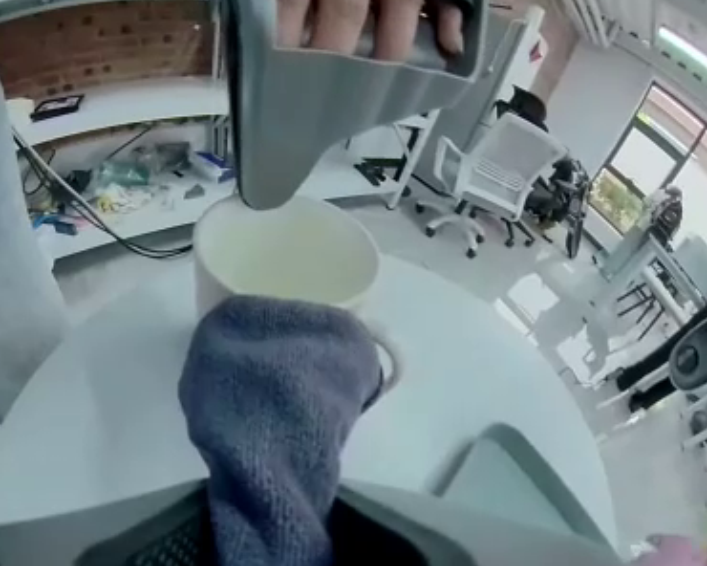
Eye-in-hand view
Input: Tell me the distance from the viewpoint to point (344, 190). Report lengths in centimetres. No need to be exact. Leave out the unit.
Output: 165
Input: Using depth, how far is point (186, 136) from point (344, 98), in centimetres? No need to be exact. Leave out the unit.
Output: 163
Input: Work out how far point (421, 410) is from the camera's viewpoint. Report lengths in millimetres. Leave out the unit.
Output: 193
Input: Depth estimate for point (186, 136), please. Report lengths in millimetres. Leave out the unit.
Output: 1291
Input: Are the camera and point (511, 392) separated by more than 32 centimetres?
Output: no
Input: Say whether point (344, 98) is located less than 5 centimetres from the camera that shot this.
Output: no
